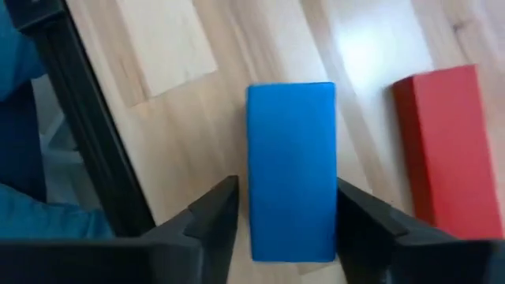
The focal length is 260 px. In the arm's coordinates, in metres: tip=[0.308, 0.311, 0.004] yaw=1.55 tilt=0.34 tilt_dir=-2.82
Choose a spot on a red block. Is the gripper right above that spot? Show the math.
Red block: at (437, 95)
Going straight down, the gripper lands at: (280, 186)
Gap right in the picture ≈ 0.058 m
Gap up in the picture ≈ 0.037 m
Picture right, in the arm's axes = (cos(yaw), sin(yaw)) = (cos(1.55), sin(1.55)) = (0.021, 1.000)
Picture up, in the arm's axes = (-sin(yaw), cos(yaw)) = (-1.000, 0.021)
Move = gap right · picture right + gap up · picture up = 0.058 · (0.021, 1.000) + 0.037 · (-1.000, 0.021) = (-0.036, 0.059) m
Target = tip + move = (0.308, 0.311) + (-0.036, 0.059) = (0.272, 0.370) m
Distance to move = √((-0.036)² + 0.059²) = 0.069 m
Lined up (within 0.02 m)? 0.069 ≥ 0.02, so no
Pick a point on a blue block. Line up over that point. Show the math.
Blue block: at (292, 127)
Going straight down, the gripper lands at: (280, 186)
Gap right in the picture ≈ 0.003 m
Gap up in the picture ≈ 0.025 m
Picture right, in the arm's axes = (cos(yaw), sin(yaw)) = (cos(1.55), sin(1.55)) = (0.021, 1.000)
Picture up, in the arm's axes = (-sin(yaw), cos(yaw)) = (-1.000, 0.021)
Move = gap right · picture right + gap up · picture up = 0.003 · (0.021, 1.000) + 0.025 · (-1.000, 0.021) = (-0.025, 0.004) m
Target = tip + move = (0.308, 0.311) + (-0.025, 0.004) = (0.283, 0.315) m
Distance to move = √((-0.025)² + 0.004²) = 0.025 m
Already lined up (within 0.02 m)? 0.025 ≥ 0.02, so no
